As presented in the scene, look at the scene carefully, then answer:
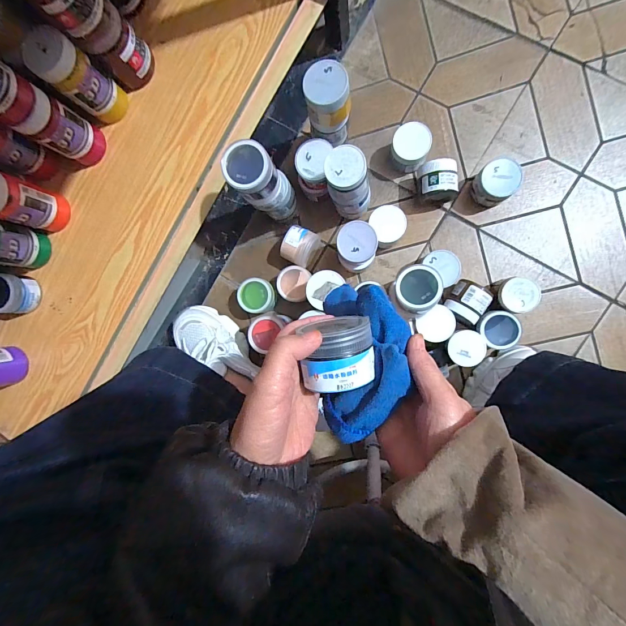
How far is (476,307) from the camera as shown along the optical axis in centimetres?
51.3

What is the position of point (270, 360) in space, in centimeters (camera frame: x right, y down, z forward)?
(-2.9, 3.3, 22.9)

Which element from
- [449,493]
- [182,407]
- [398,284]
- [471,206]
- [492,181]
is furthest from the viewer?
[471,206]

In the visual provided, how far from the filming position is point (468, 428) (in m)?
0.216

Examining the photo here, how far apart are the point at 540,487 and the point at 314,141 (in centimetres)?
49.3

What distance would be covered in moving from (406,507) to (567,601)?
0.285 ft

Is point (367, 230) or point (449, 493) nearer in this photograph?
point (449, 493)

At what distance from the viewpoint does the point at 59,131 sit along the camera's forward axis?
0.451 meters

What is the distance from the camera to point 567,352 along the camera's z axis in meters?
0.544

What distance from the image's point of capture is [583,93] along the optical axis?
0.528 meters

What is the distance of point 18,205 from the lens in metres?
0.461

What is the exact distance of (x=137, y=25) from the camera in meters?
0.496

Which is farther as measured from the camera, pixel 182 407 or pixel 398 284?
pixel 398 284

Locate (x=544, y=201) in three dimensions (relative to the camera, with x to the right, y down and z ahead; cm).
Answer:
(37.4, -18.0, 54.2)

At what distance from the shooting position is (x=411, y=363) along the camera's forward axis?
262 mm

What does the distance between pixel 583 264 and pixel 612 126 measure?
216 millimetres

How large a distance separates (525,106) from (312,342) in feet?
1.912

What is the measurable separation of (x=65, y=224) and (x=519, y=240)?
73.5 centimetres

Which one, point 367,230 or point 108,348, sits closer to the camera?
point 367,230

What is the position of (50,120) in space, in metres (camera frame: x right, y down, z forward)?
(-0.341, -0.250, 0.436)

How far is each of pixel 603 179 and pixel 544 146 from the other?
10.4cm

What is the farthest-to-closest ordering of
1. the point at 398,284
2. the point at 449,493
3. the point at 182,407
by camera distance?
1. the point at 398,284
2. the point at 182,407
3. the point at 449,493

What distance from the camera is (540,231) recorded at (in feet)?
1.802
